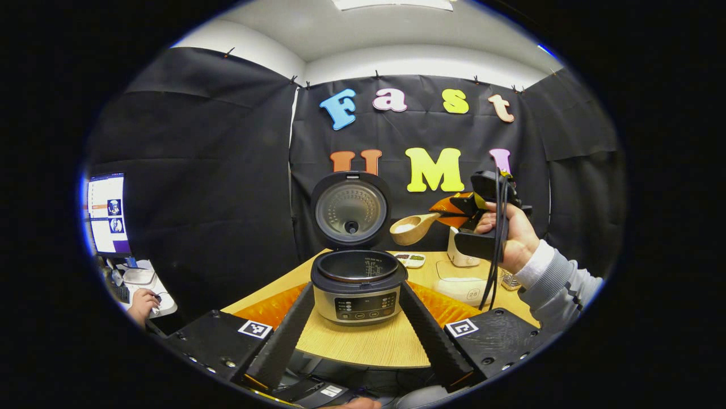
- Guess how far the spot at pixel column 337, row 236 is from the lens.
- 0.501 m
- Please tell me the depth of the rice cooker at column 359, row 287 as seen from the camera.
- 0.314 m
- Estimate how far from the lens the spot at pixel column 311, row 237 is.
- 1.101 m
- Can you tell how far the spot at pixel column 387, row 137 is from the camera?
- 0.996 m
- Tell me the distance between the camera and the spot at pixel column 279, row 101.
- 0.925 m
